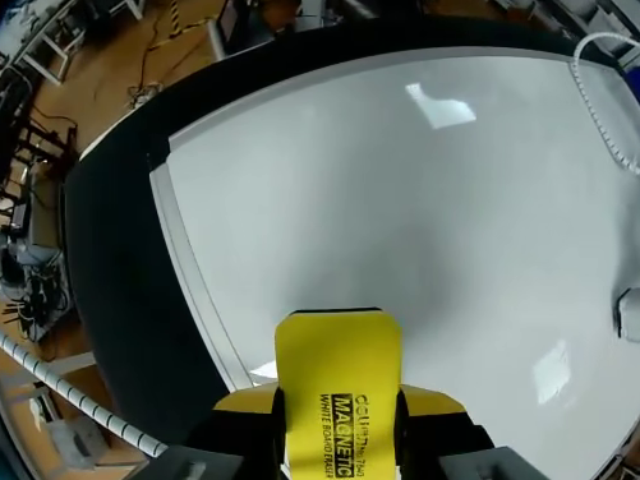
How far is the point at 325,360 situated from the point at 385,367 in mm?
22

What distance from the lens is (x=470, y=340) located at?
149mm

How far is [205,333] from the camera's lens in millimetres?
156

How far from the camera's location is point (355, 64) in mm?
187

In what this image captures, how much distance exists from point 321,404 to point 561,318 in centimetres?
20.7

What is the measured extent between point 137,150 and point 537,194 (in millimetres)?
335

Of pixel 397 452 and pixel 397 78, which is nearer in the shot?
pixel 397 452

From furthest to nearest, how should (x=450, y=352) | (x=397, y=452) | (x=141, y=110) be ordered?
(x=141, y=110) > (x=450, y=352) > (x=397, y=452)

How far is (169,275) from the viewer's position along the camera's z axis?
16.5 cm

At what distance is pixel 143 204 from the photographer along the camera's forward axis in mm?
175

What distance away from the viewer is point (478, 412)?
138 millimetres

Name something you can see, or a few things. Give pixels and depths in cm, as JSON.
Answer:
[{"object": "eraser", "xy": [339, 406], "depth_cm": 8.3}]

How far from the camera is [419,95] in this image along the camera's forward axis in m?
0.181

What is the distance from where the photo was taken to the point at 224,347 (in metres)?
0.154

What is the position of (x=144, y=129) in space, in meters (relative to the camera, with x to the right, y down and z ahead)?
(-0.155, -0.102, 0.188)

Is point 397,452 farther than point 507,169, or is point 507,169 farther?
point 507,169

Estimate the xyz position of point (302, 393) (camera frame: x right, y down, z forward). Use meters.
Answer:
(-0.007, 0.055, 0.085)

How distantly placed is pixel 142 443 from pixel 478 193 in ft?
1.109
